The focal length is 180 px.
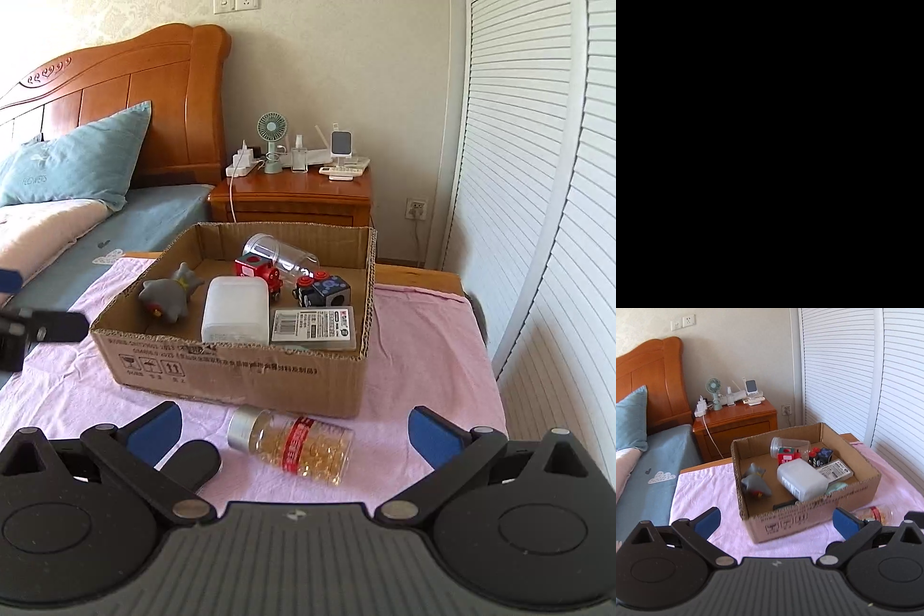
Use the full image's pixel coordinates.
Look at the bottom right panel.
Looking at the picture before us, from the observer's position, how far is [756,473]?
34.3 centimetres

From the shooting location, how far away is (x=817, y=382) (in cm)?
105.6

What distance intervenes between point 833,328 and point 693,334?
89.0 cm

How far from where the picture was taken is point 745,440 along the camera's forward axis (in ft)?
1.43

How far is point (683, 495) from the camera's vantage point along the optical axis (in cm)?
39.4

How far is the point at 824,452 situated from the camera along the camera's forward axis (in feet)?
1.31

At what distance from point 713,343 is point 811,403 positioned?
2.743ft

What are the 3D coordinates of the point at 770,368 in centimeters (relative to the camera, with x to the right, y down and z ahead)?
(-0.2, -69.5, 118.7)

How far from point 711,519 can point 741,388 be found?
1.24 metres

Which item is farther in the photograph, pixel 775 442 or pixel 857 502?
pixel 775 442

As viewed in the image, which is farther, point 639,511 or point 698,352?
point 698,352

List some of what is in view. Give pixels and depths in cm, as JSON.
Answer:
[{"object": "cardboard box", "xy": [816, 516], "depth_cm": 27.7}]

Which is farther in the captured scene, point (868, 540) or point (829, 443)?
point (829, 443)

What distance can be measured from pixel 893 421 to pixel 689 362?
1.23 meters

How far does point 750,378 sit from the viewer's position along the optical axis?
1.19 meters

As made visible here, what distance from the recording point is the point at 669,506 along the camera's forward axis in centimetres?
48.5

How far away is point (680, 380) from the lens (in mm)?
886

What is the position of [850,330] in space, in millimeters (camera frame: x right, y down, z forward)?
(361, -617, 585)
